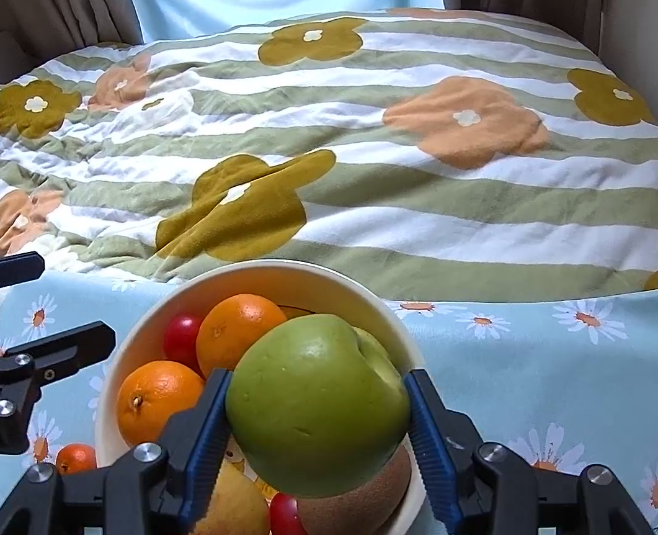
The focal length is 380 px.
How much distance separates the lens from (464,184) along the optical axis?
525 millimetres

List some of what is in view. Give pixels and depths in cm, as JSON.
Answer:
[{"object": "large green apple", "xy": [315, 408], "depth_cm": 8.5}, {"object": "cream bowl", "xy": [399, 334], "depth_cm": 19.7}, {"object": "small mandarin", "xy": [75, 458], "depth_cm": 18.8}, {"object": "kiwi", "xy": [366, 498], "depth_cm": 14.3}]

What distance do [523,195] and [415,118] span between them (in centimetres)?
23.5

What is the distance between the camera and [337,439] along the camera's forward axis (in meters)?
0.083

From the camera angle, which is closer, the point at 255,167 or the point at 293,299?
the point at 293,299

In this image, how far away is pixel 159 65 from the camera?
88.4cm

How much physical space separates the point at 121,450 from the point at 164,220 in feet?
1.551

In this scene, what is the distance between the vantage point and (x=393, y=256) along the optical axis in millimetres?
484

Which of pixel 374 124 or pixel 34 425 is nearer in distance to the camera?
pixel 34 425

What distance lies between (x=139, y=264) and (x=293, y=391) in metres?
0.558

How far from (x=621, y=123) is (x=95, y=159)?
3.740ft

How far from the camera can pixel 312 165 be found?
556 mm

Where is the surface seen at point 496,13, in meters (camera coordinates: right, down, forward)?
(0.511, -0.773, 0.884)

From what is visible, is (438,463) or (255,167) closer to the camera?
(438,463)

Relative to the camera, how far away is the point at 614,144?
50.9cm

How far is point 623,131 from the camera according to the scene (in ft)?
1.709

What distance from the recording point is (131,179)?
0.680m

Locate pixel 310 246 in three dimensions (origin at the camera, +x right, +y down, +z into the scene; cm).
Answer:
(-2.4, -2.7, 50.2)
